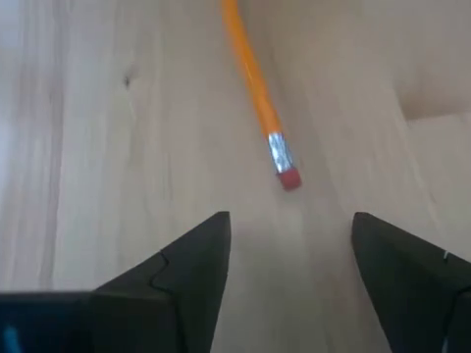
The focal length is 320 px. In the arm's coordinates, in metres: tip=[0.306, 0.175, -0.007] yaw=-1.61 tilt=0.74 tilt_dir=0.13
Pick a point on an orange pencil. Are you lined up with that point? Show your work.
Orange pencil: at (267, 116)
Going straight down, the gripper lands at: (299, 233)
Offset right in the picture ≈ -0.011 m
Offset up in the picture ≈ 0.047 m
Picture right, in the arm's axes = (cos(yaw), sin(yaw)) = (cos(-1.61), sin(-1.61)) = (-0.039, -0.999)
Picture up, in the arm's axes = (-sin(yaw), cos(yaw)) = (0.999, -0.039)
Move = offset right * picture right + offset up * picture up = -0.011 * (-0.039, -0.999) + 0.047 * (0.999, -0.039) = (0.047, 0.009) m
Target = tip + move = (0.306, 0.175) + (0.047, 0.009) = (0.353, 0.184) m
Distance to move = sqrt(0.047^2 + 0.009^2) = 0.048 m
Lined up (within 0.02 m)? 0.048 >= 0.02, so no
